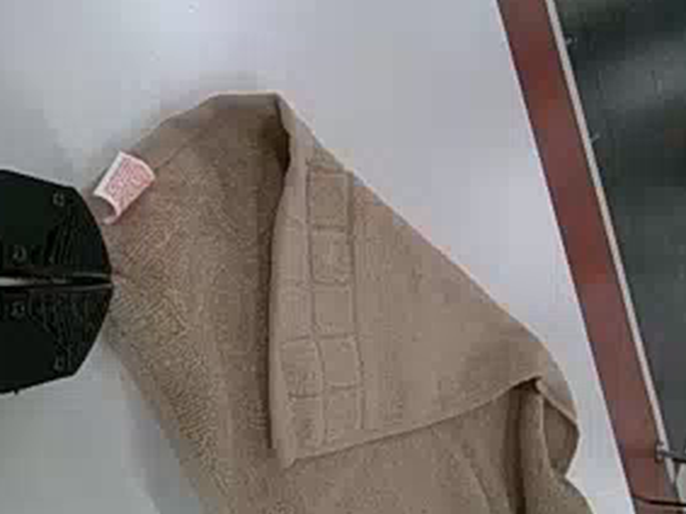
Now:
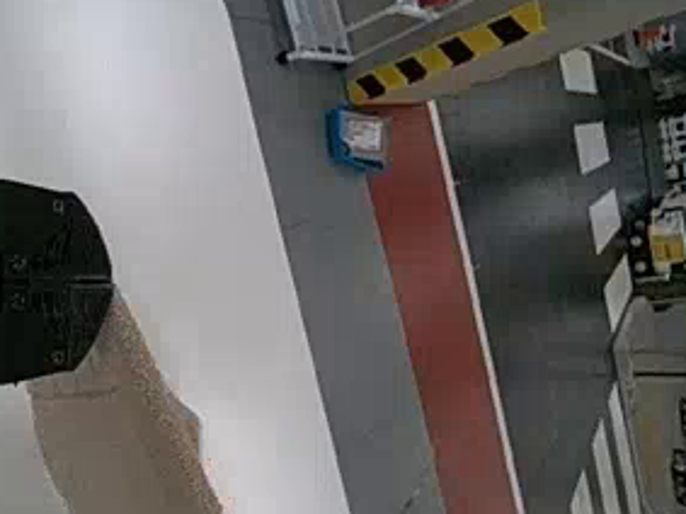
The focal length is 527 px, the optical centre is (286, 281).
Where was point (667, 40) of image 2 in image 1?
out of view
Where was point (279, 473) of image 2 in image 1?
[522, 294]
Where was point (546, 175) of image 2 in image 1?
[668, 30]
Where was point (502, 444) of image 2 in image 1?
[632, 333]
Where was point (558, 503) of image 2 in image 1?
out of view
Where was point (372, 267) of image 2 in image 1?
hidden
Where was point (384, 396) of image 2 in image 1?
hidden
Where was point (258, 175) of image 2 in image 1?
out of view
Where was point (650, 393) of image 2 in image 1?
out of view
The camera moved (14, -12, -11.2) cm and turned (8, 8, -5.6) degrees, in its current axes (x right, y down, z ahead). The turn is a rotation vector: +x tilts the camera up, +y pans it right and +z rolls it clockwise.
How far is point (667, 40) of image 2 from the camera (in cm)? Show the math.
Same point in image 1: out of view, so can't triangulate
Estimated depth ≈ 1124.6 cm
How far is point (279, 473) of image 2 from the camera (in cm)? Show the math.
Same point in image 1: (522, 294)
Lens distortion: small
Corrected for the turn = (522, 294) rotated by (-8, -8, 5.6) degrees = (436, 385)
Disparity in x = 436 − 279 = 157 px
Pixels from centre = 436 − 286 = 150 px
Depth = (focal length × move right − pixels from centre × move ahead) ÷ disparity = (527 × 14 − 150 × (-11.2)) ÷ 157 = (7378 − (-1680)) ÷ 157 = 9058 ÷ 157 = 57.7 cm
